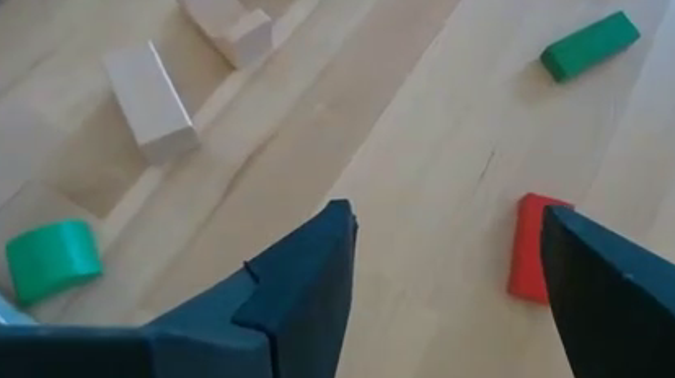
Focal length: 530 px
How much jaw opening does the wood block located at (144,90) require in centimeters? 2.9cm.
How long do you think the wood block located at (144,90) is in centimeters? 6.7cm.
Quick one: depth of the red block located at (524,271) in centimeters? 30.6cm.
Give me the depth of the wood block located at (144,90). Use centimeters. 29.0cm.
